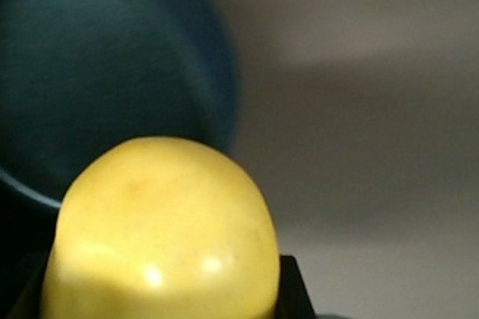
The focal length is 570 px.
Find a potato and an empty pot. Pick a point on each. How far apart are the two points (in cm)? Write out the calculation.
Potato: at (159, 280), depth ≈ 11.9 cm
Empty pot: at (6, 106), depth ≈ 28.6 cm
Gap across the image ≈ 9.3 cm
Depth gap = 28.6 − 11.9 = 16.7 cm
Straight-line distance = √(gap across the image² + depth gap²) = √(9.3² + 16.7²) = 19.1 cm
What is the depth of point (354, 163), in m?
0.26
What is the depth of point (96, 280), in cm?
12.5
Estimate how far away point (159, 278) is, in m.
0.12
